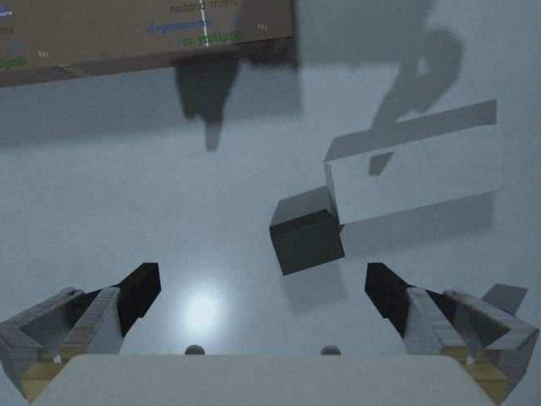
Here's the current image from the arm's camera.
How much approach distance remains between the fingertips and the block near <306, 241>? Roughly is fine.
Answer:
~2 inches
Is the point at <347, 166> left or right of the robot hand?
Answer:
right
